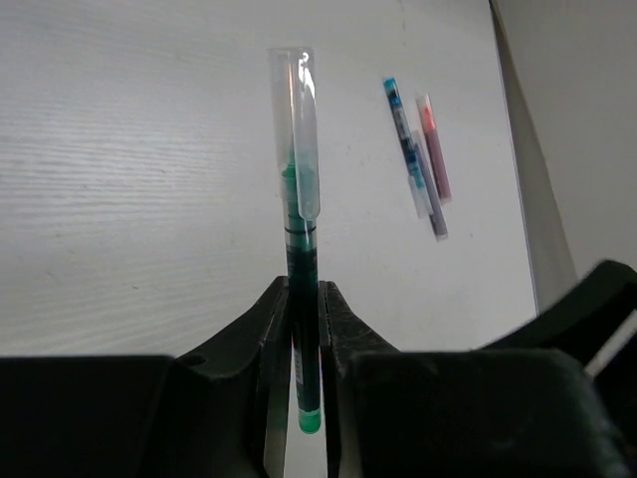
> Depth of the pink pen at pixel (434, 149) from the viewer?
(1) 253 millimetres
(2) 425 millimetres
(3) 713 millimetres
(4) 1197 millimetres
(2) 425 millimetres
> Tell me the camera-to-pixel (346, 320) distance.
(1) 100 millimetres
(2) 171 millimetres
(1) 100 millimetres
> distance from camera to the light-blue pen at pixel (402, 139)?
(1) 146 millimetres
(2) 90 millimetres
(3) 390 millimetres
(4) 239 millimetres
(3) 390 millimetres
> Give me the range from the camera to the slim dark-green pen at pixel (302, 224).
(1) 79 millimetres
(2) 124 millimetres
(2) 124 millimetres
